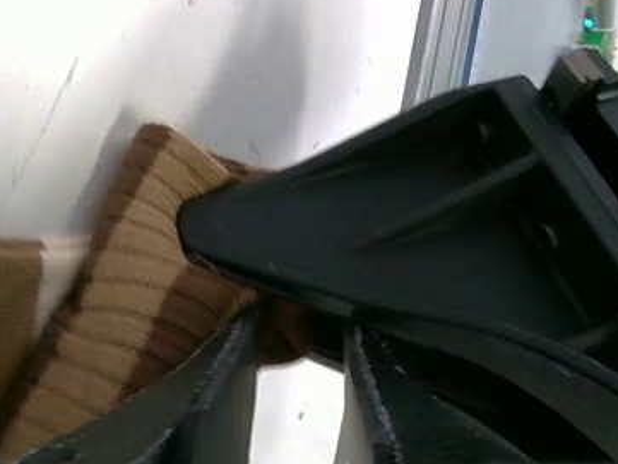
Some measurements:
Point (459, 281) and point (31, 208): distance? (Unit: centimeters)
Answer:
9.0 cm.
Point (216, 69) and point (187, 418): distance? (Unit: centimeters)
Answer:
11.6 cm.
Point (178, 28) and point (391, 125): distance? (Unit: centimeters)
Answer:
5.8 cm.
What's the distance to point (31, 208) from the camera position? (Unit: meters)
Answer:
0.134 m.
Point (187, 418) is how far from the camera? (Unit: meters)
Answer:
0.088 m.
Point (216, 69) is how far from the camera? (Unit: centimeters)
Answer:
18.2 cm.
